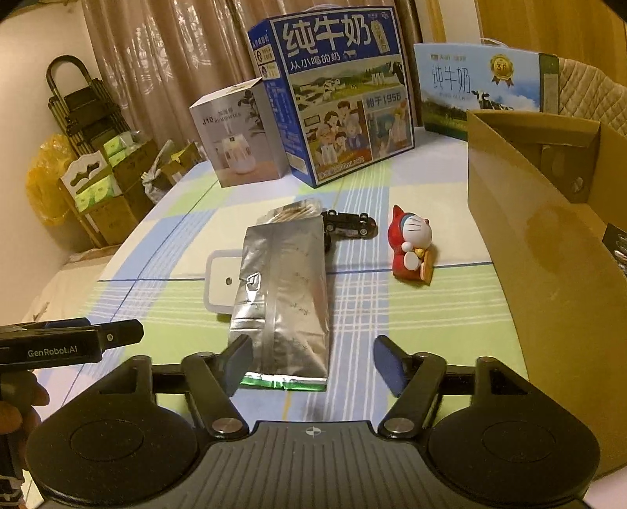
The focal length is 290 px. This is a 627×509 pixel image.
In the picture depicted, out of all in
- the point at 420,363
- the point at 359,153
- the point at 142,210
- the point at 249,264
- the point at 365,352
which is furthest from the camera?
the point at 142,210

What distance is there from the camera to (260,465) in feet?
0.150

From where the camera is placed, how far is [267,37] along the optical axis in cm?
30.0

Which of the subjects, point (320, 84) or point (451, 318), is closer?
point (451, 318)

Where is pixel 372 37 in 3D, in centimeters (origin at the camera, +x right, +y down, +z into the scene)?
(9.4, -36.4, 34.3)

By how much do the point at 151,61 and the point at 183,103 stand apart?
0.373 meters

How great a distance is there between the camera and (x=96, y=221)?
107.7cm

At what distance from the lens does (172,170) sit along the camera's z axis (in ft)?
3.460

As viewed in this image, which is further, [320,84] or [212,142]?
[212,142]

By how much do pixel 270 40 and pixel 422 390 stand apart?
42.1cm

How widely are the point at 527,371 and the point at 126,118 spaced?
2266 mm

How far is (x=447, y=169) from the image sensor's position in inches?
16.53

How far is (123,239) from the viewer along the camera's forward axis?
114.8cm

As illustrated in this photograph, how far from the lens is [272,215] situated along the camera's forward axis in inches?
15.05

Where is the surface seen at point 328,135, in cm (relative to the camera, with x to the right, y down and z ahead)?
(2.4, -20.6, 41.4)

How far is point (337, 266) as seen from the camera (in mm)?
315

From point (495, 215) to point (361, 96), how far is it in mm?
291

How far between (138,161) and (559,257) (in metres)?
1.435

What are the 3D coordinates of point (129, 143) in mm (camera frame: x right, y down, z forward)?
(-935, -656, 1189)

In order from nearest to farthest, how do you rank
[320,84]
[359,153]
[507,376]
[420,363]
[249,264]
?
[507,376]
[420,363]
[249,264]
[320,84]
[359,153]

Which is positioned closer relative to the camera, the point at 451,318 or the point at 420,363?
the point at 420,363

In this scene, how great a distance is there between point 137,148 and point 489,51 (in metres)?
1.364

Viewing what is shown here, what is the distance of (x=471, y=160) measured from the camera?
28.1 centimetres
